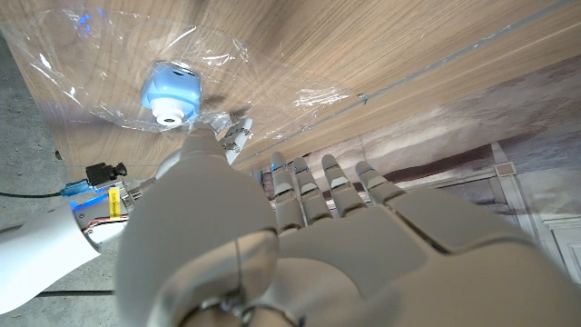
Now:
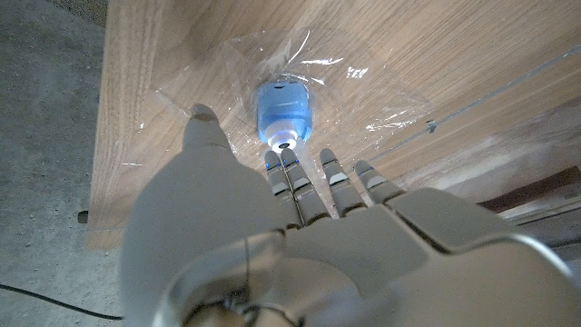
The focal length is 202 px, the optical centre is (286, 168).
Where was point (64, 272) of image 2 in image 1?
[57, 198]
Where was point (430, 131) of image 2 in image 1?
[364, 103]
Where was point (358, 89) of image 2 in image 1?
[266, 70]
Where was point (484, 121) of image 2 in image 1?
[422, 95]
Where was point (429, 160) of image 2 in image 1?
[382, 124]
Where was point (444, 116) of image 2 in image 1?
[374, 91]
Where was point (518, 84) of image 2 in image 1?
[439, 67]
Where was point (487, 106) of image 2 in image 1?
[417, 84]
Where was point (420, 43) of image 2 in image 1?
[307, 38]
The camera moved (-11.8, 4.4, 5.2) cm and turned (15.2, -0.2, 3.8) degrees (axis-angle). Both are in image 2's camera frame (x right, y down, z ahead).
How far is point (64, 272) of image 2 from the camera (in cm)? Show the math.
Match in image 1: (57, 198)
Lens distortion: small, but non-square pixels can throw off triangulation
Depth by eye ≈ 55.2 cm
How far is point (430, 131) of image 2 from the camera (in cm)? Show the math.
Match in image 1: (364, 103)
Lens distortion: small
Corrected for the turn = (364, 103) rotated by (-15.2, 0.2, -3.8) degrees = (358, 154)
Shift in x = 358 − 430 = -72 px
Pixels from centre = 358 − 286 = 72 px
Depth = (focal length × move right − pixels from centre × move ahead) ÷ shift = (202 × (-11.8) − 72 × 5.2) ÷ (-72) = (-2383.6 − 374.4) ÷ (-72) = -2758 ÷ (-72) = 38.3 cm
